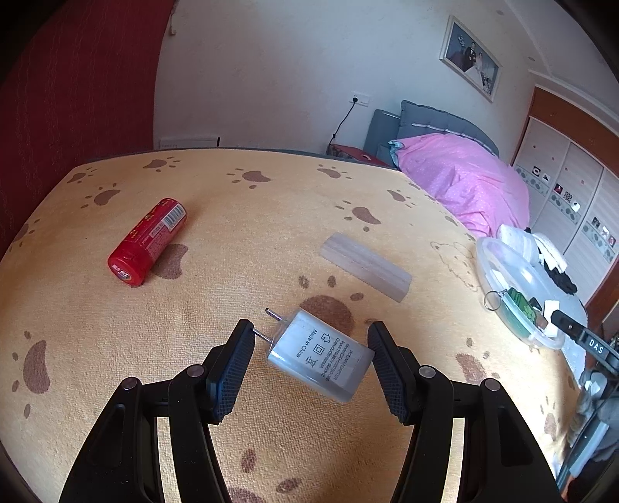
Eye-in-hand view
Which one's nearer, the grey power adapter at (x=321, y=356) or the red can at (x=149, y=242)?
grey power adapter
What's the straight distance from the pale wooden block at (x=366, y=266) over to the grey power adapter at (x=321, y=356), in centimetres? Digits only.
13.2
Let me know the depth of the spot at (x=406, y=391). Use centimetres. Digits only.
6.5
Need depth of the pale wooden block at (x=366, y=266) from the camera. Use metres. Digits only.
0.214
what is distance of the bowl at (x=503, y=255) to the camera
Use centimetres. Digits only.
34.1
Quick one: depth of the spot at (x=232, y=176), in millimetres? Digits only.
315
